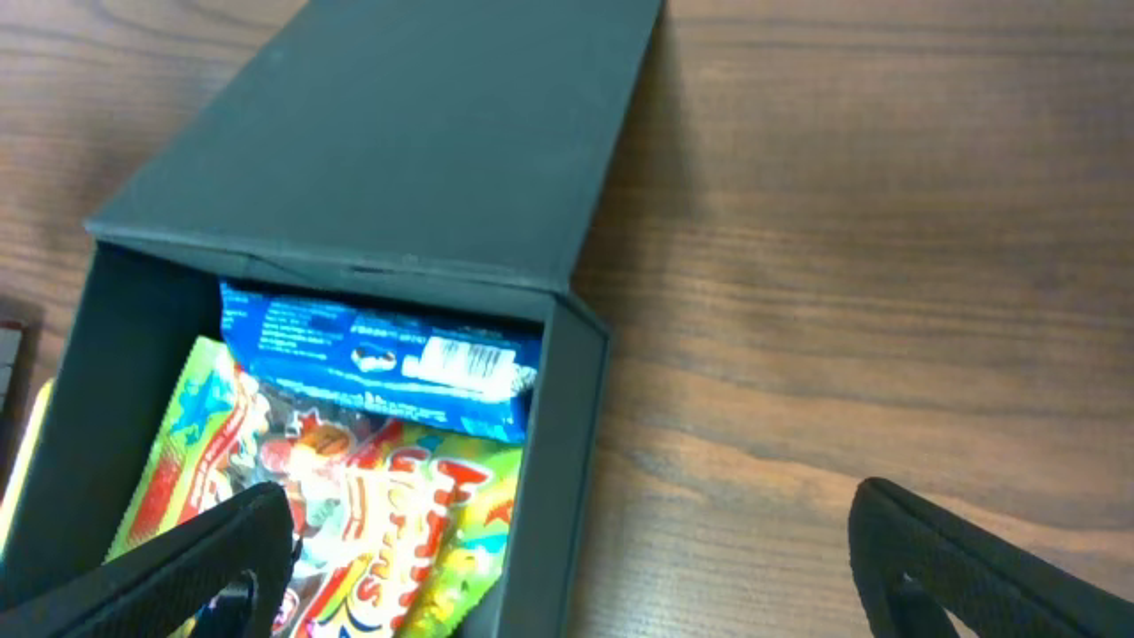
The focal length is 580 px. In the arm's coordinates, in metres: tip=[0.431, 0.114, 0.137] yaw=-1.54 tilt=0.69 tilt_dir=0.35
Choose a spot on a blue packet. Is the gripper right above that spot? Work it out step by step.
Blue packet: at (438, 373)
Where the gripper would land: (655, 477)
Offset right in the image ≈ -0.074 m
Offset up in the image ≈ 0.038 m
Image right, in the arm's axes = (cos(yaw), sin(yaw)) = (cos(-1.54), sin(-1.54)) = (0.031, -1.000)
Image up, in the arm's axes = (-sin(yaw), cos(yaw)) = (1.000, 0.031)
Move = offset right × image right + offset up × image up = -0.074 × (0.031, -1.000) + 0.038 × (1.000, 0.031) = (0.036, 0.075) m
New position = tip + move = (0.431, 0.114) + (0.036, 0.075) = (0.467, 0.189) m
Length of the move = √(0.036² + 0.075²) = 0.083 m
Lined up (within 0.02 m)? 0.083 ≥ 0.02, so no
